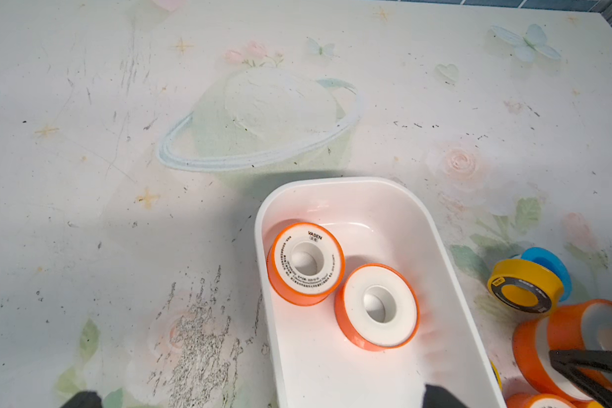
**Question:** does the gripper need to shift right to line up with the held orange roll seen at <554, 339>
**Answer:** Yes.

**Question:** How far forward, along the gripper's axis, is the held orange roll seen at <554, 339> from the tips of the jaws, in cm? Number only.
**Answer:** 15

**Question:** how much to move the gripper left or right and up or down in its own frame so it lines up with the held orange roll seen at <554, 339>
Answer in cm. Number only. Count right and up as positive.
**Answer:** [26, -14]

